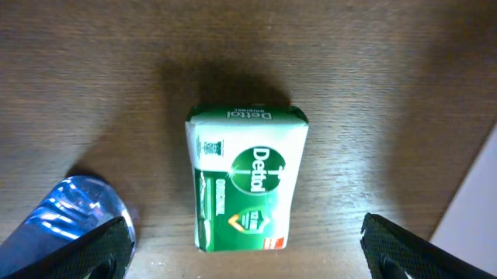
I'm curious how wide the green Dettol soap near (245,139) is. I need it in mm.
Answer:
51 millimeters, roughly.
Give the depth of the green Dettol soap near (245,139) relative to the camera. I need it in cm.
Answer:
Close to 11.5 centimeters.
